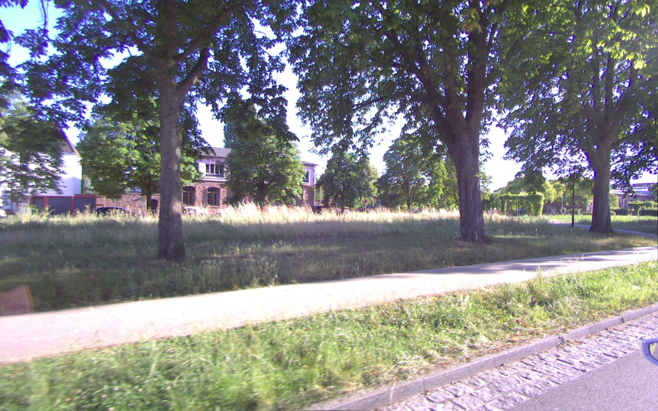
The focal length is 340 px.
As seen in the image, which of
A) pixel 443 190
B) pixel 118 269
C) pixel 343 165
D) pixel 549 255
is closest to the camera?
pixel 118 269

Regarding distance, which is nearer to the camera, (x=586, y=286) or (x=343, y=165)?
(x=586, y=286)

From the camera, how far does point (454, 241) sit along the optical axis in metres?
11.4

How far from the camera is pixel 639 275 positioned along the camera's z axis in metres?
7.08

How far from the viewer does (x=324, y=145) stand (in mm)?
16463

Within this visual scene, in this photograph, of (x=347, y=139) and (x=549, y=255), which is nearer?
(x=549, y=255)

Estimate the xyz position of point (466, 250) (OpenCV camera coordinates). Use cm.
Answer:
(386, 117, 966)

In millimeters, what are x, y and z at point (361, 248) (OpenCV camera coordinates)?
(842, 1094, 9542)

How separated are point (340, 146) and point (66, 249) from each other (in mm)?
8970

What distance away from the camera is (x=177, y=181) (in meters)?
7.35

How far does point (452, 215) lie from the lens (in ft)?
81.0

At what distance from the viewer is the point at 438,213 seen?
23.7 metres

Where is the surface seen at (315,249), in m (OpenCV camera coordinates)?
(-0.42, 1.06, 8.96)

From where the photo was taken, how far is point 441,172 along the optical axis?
137 ft

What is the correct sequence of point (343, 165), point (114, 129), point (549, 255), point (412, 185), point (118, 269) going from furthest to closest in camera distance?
point (412, 185) > point (343, 165) > point (114, 129) > point (549, 255) > point (118, 269)

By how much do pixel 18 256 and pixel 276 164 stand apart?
25.7 m

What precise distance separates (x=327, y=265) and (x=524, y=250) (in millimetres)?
7108

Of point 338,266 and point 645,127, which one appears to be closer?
point 338,266

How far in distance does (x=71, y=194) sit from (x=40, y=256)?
42129 mm

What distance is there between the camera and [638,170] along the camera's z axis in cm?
2428

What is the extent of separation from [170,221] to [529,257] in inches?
378

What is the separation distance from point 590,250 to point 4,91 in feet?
54.7

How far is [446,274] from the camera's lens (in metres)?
7.32
